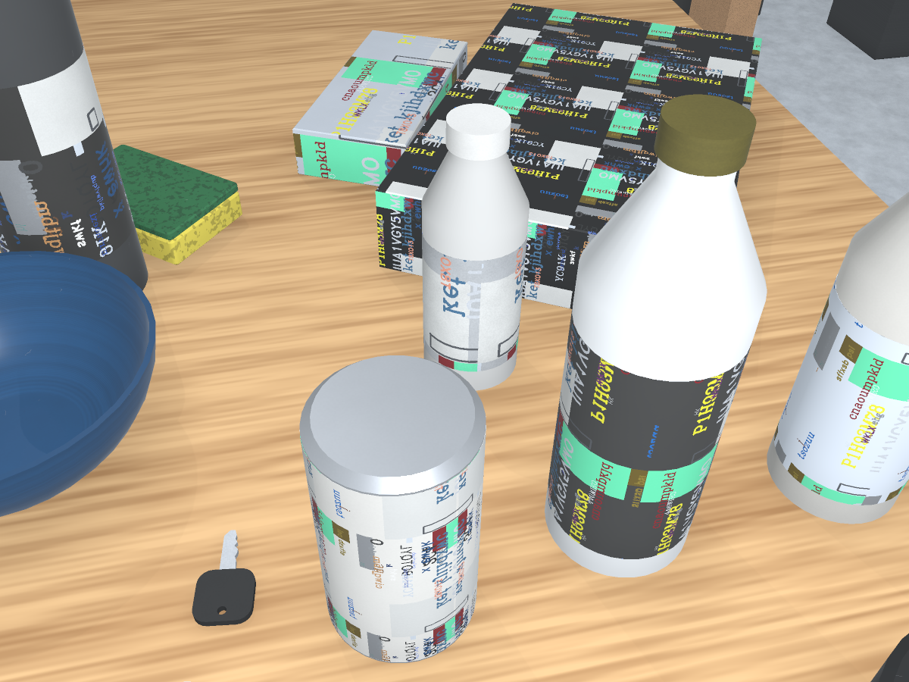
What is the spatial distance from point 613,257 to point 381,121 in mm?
365

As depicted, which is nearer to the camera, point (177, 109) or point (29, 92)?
point (29, 92)

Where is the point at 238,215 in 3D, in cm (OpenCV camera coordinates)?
(-14.9, -8.7, 60.0)

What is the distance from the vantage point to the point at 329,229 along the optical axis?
1.949ft

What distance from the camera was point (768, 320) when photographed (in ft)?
1.742

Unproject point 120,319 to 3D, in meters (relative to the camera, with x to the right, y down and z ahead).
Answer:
(-0.178, -0.012, 0.465)

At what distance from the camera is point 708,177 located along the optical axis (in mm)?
279

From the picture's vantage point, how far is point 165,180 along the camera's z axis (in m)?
0.588

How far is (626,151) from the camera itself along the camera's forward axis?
1.842 ft

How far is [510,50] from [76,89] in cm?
33.9

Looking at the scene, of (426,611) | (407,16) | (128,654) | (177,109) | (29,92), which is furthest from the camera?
(407,16)

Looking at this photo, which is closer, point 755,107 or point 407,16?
point 755,107

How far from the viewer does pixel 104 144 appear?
1.570 feet

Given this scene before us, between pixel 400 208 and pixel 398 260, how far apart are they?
0.040 m

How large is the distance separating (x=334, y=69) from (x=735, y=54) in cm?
34.0

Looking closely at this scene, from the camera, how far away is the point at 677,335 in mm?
297

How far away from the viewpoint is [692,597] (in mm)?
391
